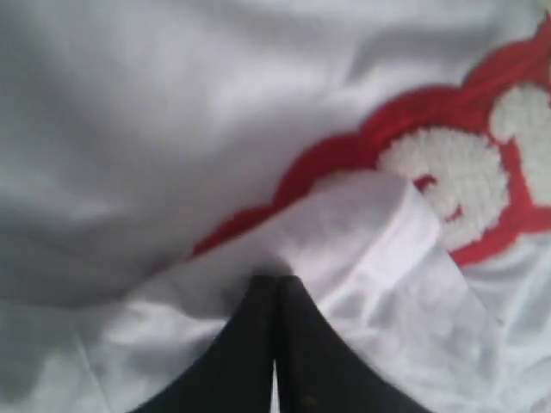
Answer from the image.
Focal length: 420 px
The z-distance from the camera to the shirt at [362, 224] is 125 millimeters.
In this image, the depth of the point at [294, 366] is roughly 74 millimeters.
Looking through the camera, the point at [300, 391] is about 66 millimeters away.
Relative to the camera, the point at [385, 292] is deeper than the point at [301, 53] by 21 millimeters.
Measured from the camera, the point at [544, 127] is 135 millimeters away.
